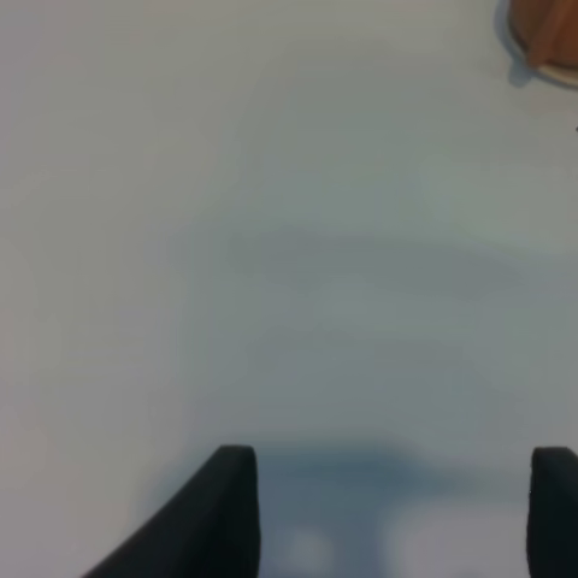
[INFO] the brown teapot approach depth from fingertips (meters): 0.390
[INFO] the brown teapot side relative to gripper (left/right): right
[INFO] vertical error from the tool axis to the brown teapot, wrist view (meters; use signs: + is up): 0.045
